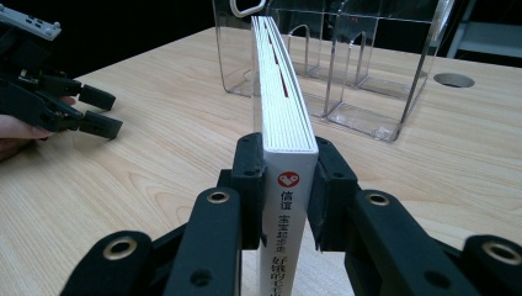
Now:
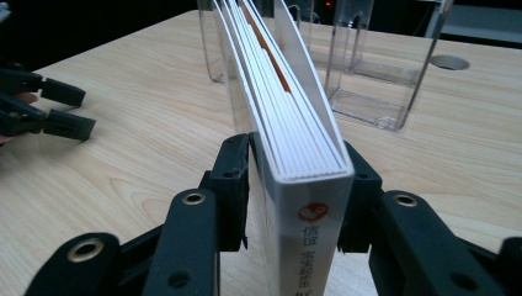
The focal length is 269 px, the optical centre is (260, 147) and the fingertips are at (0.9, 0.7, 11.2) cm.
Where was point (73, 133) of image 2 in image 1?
[103, 132]
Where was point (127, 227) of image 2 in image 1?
[141, 215]
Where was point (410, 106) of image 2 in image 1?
[403, 119]
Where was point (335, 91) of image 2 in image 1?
[337, 104]
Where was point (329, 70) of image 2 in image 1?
[329, 84]
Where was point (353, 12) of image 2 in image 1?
[358, 31]
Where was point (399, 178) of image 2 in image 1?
[387, 185]
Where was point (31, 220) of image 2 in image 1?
[63, 204]
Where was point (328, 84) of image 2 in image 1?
[328, 97]
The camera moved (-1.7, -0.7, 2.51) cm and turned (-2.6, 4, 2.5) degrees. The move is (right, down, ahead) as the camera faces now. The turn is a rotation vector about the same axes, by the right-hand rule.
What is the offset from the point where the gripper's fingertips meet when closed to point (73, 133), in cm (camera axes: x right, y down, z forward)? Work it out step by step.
In image 1: (103, 132)
Lens distortion: small
Without the rotation = (103, 132) rotated by (2.6, -4, -2.5) degrees = (75, 126)
Disparity in y = 126 - 133 = -7 px, too small to triangulate
Depth ≈ 26.2 cm
Right of the camera ≈ -18.5 cm
Down from the camera ≈ -1.4 cm
Offset = (right, down, depth) - fingertips = (-18.5, -1.4, 26.2) - (0.9, 0.7, 11.2) = (-19.4, -2.1, 15.0) cm
Between the fingers? no
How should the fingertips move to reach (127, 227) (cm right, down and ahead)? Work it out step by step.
In image 1: (141, 215)
Lens distortion: small
Without the rotation = (141, 215) rotated by (2.6, -4, -2.5) degrees = (122, 210)
Disparity in y = 210 - 227 = -17 px
Pixels from centre = 210 - 147 = 63 px
Depth = (focal length * move down - pixels from centre * move ahead) / disparity = (269 * (-0.7) - 63 * 2.51) / (-17) = (-188.3 - 158.13) / (-17) = -346.43 / (-17) = 20.4 cm
Right of the camera = (x - centre x) * depth / focal length = (127 - 260) * 20.4 / 269 = -10.1 cm
Down from the camera = (y - centre y) * depth / focal length = (227 - 147) * 20.4 / 269 = 6.1 cm
Offset = (right, down, depth) - fingertips = (-10.1, 6.1, 20.4) - (0.9, 0.7, 11.2) = (-11.0, 5.4, 9.2) cm
Between the fingers? no
